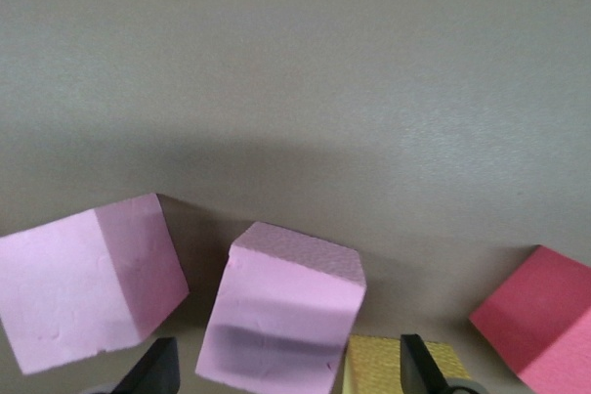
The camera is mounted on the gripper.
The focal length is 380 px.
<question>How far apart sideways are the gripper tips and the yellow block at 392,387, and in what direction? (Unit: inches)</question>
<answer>Estimate: 1.9 in to the right.</answer>
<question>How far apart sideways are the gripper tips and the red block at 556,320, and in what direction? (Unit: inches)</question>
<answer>Estimate: 4.6 in to the right.</answer>
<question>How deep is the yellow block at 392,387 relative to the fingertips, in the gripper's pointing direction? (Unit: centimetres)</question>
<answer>It's 1.0 cm.</answer>
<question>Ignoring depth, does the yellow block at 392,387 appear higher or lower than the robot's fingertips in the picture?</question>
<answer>The yellow block at 392,387 is lower in the picture.</answer>
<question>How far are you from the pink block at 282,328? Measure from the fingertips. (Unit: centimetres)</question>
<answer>Around 0.8 cm, I'd say.</answer>
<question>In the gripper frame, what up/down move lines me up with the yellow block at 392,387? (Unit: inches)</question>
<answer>It's 1.1 in down in the gripper's frame.</answer>
